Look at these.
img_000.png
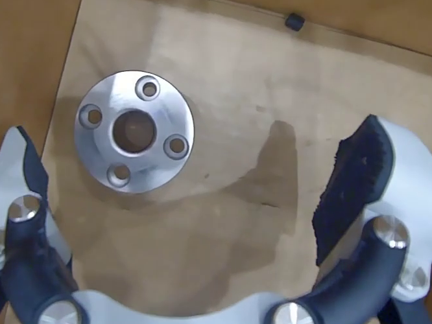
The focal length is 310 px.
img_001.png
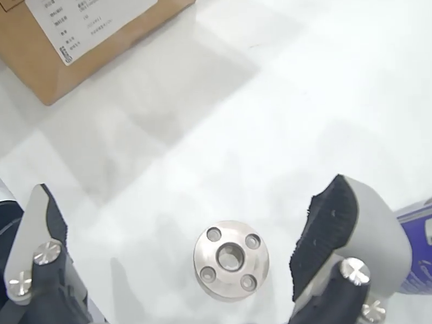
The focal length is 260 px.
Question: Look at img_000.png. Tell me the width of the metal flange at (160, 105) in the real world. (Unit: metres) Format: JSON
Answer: {"value_m": 0.060}

